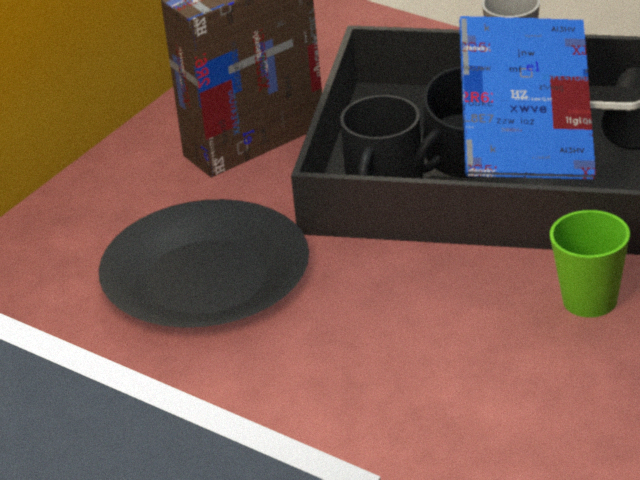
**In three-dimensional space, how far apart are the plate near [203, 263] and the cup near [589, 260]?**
0.4 m.

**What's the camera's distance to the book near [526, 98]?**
2.2 m.

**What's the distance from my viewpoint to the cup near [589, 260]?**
2.0 m.

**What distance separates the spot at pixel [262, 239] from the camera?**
2.2 m.

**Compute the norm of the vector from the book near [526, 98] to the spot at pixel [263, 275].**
0.3 m.

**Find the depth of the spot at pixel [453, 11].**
3.9 m.

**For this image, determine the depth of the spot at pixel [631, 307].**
2.1 m.

